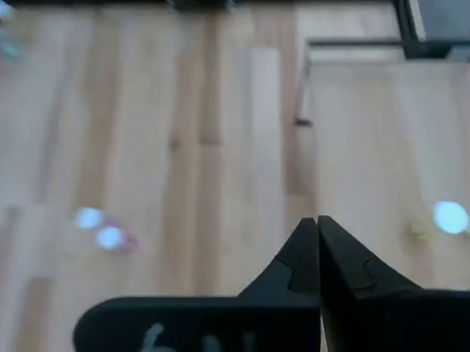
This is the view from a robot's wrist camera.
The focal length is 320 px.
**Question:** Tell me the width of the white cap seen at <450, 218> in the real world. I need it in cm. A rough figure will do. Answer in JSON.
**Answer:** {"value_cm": 3}

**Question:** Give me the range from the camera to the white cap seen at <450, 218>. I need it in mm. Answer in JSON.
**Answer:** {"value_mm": 253}

